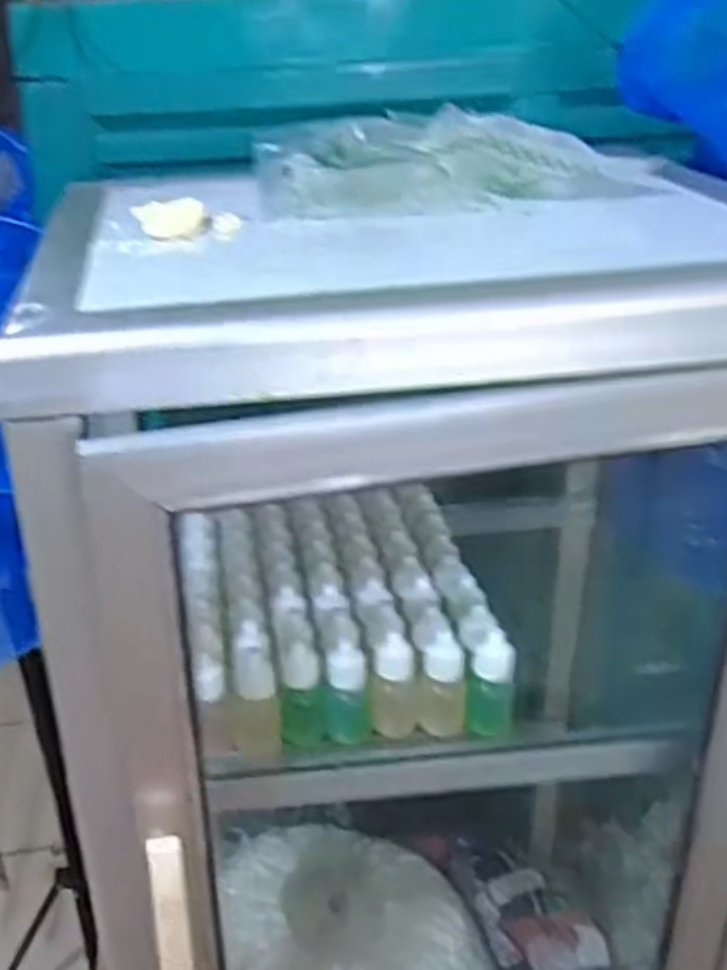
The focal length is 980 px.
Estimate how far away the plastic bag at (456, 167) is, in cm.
53.5
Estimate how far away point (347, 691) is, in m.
0.476
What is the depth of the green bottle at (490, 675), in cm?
47.6
